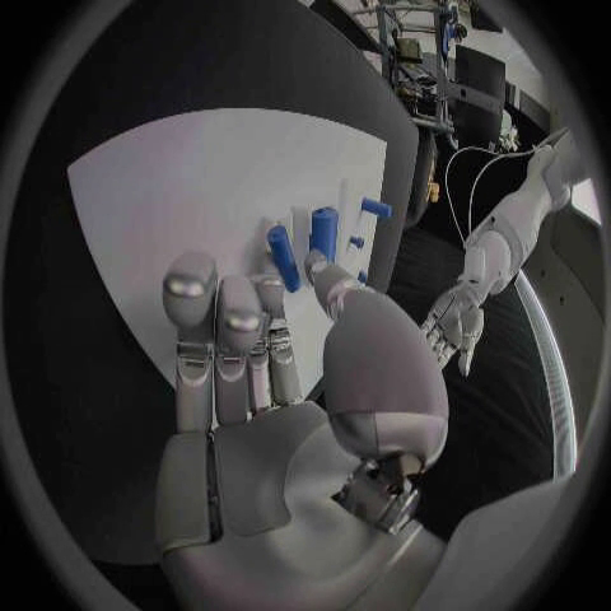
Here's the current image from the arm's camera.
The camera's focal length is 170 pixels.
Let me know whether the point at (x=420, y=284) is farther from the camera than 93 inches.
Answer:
No.
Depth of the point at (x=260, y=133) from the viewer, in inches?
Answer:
Roughly 3.6 inches.
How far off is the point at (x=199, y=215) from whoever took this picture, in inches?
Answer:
Roughly 3.4 inches.
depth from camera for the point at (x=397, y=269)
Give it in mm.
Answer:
Roughly 1489 millimeters.
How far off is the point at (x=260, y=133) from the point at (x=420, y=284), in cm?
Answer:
Roughly 170.8 centimeters.
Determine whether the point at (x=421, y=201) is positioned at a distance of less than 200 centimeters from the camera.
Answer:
Yes.
